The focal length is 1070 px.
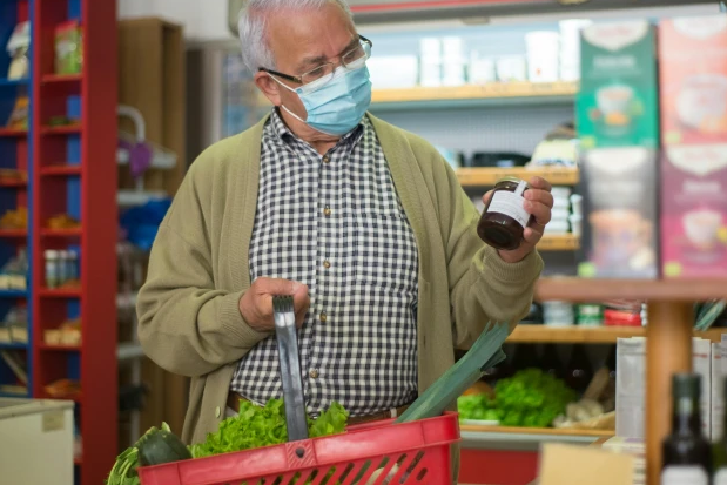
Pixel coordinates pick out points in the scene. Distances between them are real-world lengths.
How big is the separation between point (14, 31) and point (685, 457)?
5487 mm

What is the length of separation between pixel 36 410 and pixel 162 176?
3.80 metres

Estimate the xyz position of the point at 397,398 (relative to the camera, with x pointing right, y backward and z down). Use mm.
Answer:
(76, -2387, 349)

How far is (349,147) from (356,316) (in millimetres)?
419

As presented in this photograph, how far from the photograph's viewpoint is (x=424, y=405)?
1.68 metres

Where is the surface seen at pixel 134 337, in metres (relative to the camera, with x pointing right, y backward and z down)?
(-1.38, -6.45, 0.57)

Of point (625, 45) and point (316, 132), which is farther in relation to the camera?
point (316, 132)

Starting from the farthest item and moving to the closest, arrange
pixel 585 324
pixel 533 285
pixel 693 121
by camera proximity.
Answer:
pixel 585 324, pixel 533 285, pixel 693 121

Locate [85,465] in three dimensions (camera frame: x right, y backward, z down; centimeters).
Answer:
(-149, -573, 120)

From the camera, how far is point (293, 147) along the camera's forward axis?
251 centimetres

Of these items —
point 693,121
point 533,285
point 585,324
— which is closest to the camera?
point 693,121

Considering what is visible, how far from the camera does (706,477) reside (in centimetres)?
120

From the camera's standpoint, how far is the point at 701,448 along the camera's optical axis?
1.20 meters

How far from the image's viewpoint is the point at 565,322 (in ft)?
16.5

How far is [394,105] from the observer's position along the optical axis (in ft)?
17.6

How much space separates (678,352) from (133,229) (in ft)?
17.5

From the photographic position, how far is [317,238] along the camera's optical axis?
2389 millimetres

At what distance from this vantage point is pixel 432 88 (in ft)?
16.7

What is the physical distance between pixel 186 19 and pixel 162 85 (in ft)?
1.70

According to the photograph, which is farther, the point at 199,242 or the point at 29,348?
the point at 29,348

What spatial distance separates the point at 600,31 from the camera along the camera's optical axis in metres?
1.26

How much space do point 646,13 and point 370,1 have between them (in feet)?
4.03

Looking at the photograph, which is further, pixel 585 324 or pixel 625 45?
pixel 585 324
